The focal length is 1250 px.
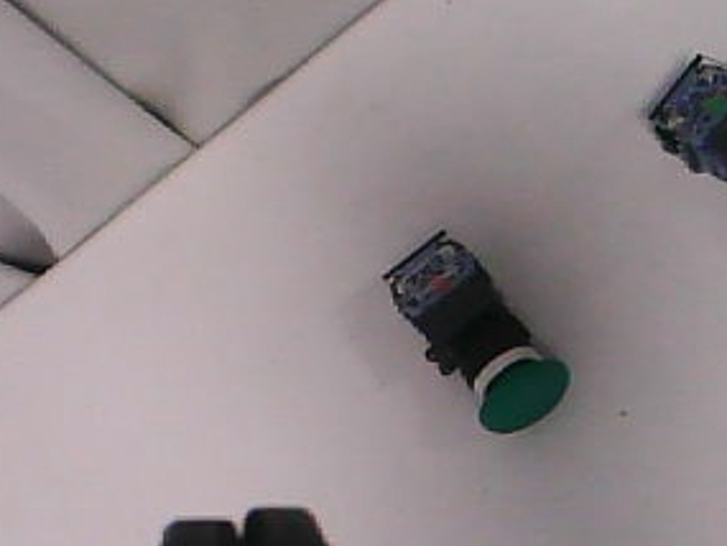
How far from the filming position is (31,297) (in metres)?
0.616

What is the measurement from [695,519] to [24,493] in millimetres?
282

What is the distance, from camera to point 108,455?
563mm

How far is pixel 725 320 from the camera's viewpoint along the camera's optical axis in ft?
1.622

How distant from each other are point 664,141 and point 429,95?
113 millimetres

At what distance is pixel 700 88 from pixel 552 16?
90 millimetres

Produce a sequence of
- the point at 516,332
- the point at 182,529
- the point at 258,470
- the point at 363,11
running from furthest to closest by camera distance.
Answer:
the point at 363,11 → the point at 258,470 → the point at 516,332 → the point at 182,529

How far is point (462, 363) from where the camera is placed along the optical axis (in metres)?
0.500

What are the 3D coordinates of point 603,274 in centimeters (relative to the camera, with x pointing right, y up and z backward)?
(9.6, 0.0, -51.8)

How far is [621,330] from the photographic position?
508 mm

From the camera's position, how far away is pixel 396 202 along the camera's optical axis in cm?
56.3

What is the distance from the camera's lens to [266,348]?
0.562m

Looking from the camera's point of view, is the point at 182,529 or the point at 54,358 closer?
the point at 182,529

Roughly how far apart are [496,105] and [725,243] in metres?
0.117

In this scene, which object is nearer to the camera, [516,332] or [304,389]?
[516,332]

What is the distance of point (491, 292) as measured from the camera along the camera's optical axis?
0.508m

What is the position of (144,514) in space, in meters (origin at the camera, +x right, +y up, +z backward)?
(-0.097, -0.106, -0.551)

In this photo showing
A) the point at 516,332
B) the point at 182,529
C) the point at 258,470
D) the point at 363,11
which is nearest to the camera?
the point at 182,529

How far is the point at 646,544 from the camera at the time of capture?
0.477m

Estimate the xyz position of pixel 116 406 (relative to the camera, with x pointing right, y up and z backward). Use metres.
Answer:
(-0.115, -0.062, -0.580)

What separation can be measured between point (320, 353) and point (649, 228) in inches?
5.84

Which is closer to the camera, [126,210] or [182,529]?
[182,529]
